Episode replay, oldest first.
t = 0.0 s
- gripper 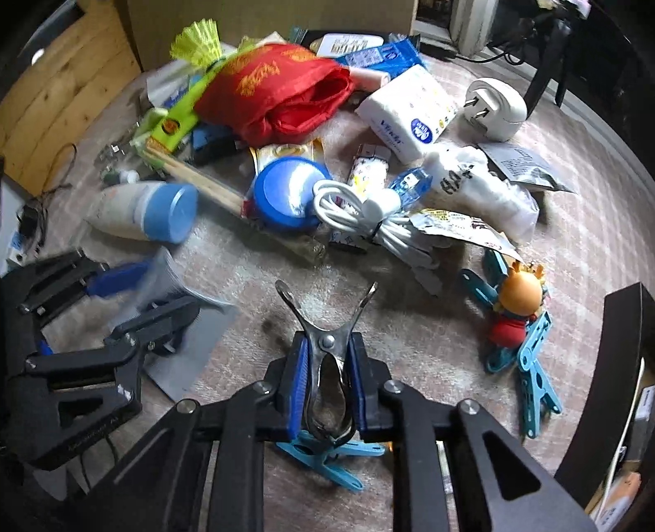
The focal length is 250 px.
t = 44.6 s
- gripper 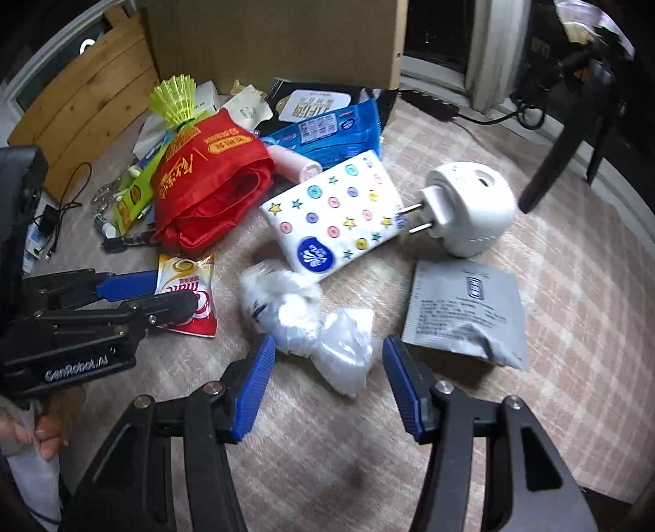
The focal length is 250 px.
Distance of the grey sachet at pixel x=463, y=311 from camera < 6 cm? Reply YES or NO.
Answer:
NO
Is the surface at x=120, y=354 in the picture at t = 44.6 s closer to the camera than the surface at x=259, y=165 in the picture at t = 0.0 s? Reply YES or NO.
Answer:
YES
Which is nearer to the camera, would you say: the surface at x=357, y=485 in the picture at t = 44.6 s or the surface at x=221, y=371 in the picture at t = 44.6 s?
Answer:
The surface at x=357, y=485 in the picture at t = 44.6 s
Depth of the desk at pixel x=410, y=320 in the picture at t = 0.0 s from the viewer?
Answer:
Roughly 13.2 cm
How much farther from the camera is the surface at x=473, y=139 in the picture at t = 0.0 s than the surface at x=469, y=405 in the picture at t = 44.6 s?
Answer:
11.0 cm
